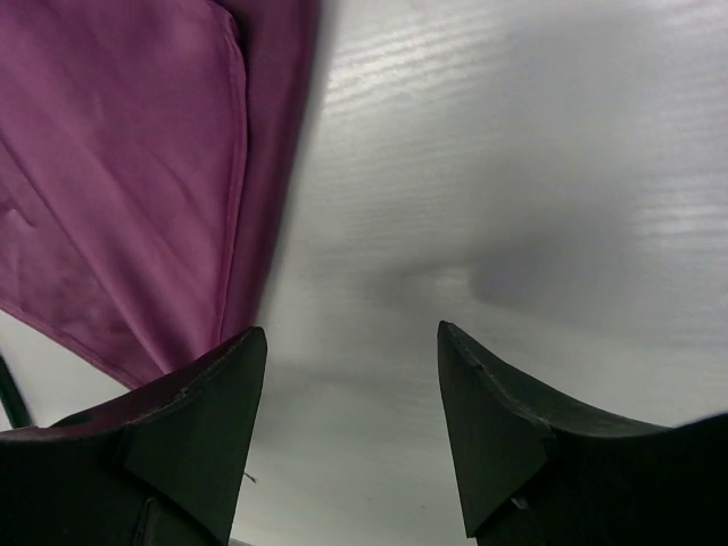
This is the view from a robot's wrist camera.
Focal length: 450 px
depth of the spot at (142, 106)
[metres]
About 0.189 metres.
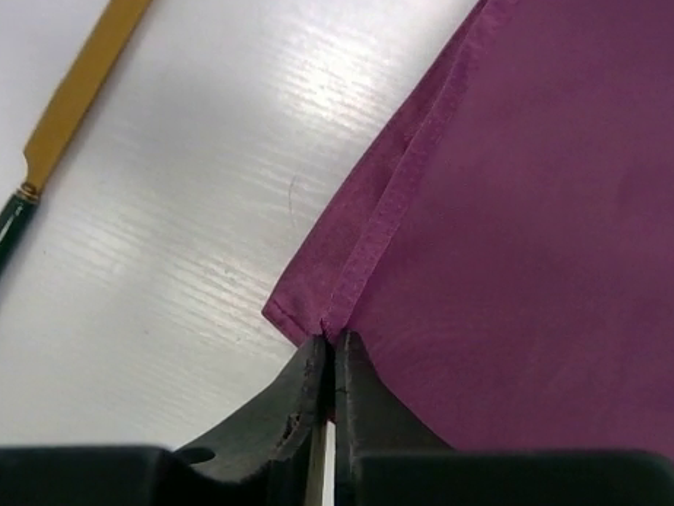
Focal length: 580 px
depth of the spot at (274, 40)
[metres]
About 0.205 metres.
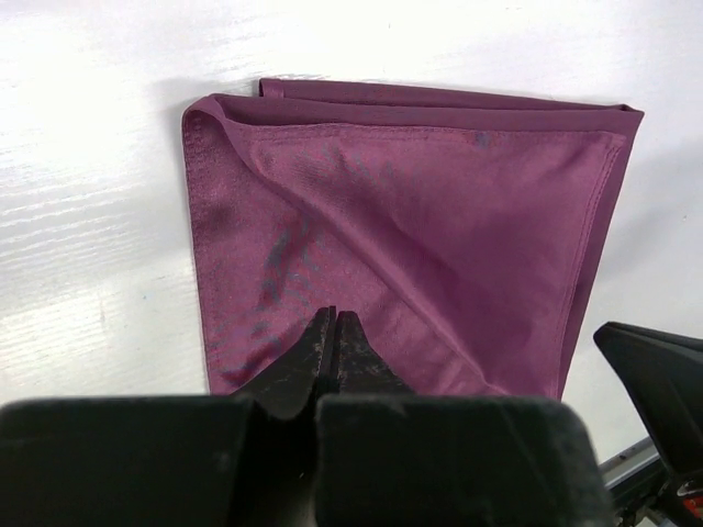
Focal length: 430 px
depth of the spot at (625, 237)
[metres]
About 0.304 metres.
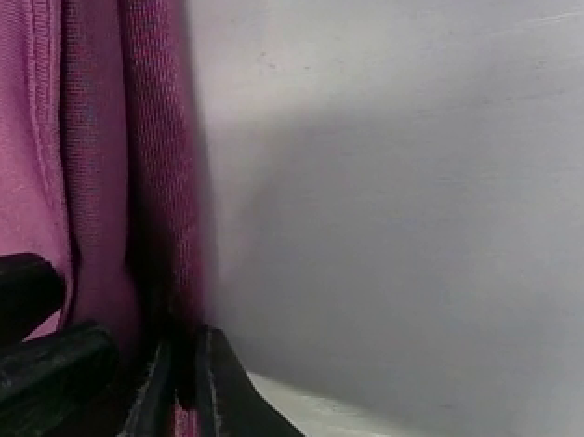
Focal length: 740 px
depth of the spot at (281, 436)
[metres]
About 0.091 metres.
